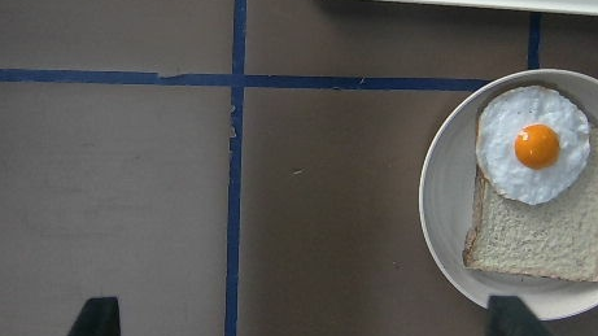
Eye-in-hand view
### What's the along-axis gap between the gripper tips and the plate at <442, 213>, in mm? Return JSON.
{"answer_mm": 317}

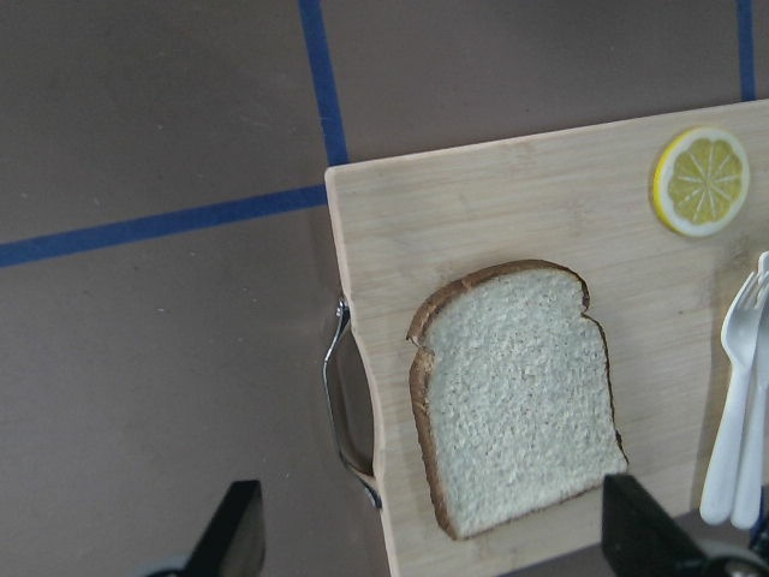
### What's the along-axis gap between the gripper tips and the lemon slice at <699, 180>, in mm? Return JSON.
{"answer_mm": 148}

